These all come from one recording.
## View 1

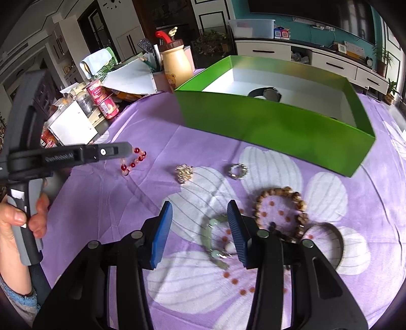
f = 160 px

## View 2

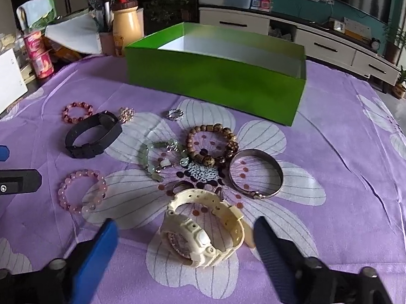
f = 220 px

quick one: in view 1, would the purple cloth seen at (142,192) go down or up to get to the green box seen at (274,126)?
up
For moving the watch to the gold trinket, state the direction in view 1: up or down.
down
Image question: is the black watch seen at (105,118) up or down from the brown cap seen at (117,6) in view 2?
down
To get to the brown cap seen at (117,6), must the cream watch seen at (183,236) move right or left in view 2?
left
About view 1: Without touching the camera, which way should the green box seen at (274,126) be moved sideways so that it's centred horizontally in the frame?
left
